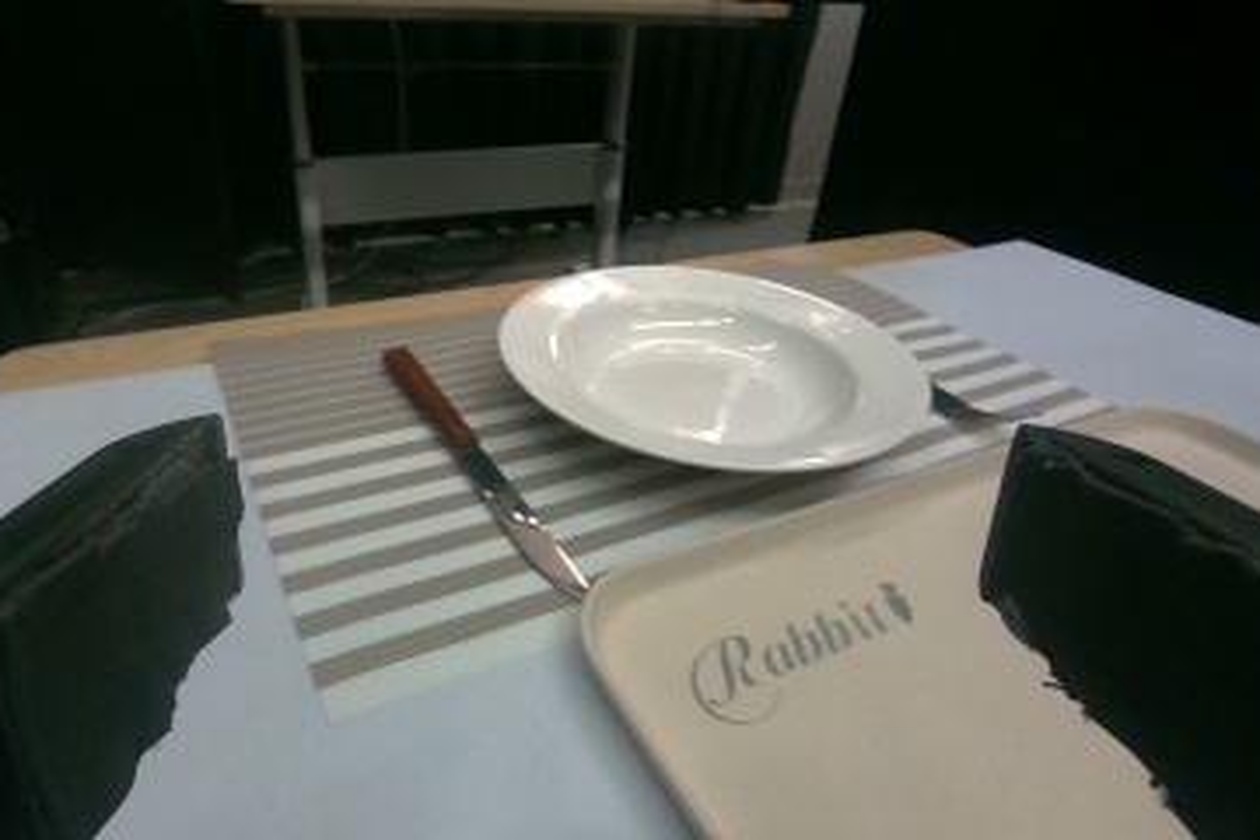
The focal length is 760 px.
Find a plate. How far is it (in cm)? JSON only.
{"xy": [705, 365], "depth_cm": 42.9}
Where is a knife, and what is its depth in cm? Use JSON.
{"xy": [526, 530], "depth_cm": 31.1}
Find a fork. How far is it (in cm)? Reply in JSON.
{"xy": [964, 414], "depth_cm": 41.2}
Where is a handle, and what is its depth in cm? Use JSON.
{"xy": [400, 365], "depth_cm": 40.4}
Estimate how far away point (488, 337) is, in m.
0.461
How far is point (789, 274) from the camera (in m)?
0.592
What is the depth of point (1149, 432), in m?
0.401
